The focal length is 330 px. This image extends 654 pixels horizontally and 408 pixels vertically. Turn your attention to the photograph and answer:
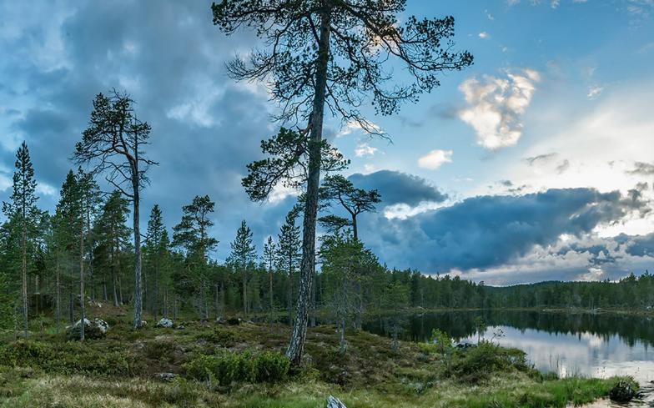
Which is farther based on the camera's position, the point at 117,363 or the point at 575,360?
the point at 575,360

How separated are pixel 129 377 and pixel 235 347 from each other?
907 cm

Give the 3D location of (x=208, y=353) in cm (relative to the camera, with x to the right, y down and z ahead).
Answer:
(-628, 794, 1748)

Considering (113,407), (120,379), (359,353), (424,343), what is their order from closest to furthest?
(113,407) < (120,379) < (359,353) < (424,343)

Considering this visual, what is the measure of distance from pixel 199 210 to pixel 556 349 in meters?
46.0

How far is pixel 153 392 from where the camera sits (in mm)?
8023

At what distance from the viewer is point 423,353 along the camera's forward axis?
2883 cm

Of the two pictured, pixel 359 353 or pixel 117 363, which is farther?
pixel 359 353

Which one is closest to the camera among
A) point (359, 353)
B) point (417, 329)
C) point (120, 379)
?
point (120, 379)

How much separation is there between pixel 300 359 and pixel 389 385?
6.32 metres

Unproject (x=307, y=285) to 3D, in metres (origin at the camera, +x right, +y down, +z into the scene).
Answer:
(-0.74, 3.10, 12.48)

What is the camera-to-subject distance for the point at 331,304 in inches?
1000

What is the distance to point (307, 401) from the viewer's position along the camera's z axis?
7844 millimetres

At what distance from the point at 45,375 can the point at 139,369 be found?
10.9 feet

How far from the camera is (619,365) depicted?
2680cm

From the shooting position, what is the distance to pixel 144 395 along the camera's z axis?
7789 mm

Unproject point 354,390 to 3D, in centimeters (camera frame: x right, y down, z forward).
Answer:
(114, 756, 1336)

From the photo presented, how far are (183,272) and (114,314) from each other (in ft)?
45.7

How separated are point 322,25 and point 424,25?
157 inches

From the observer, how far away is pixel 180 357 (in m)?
16.9

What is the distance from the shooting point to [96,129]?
23.8 metres

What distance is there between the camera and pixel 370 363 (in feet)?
68.4

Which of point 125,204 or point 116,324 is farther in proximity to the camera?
point 125,204
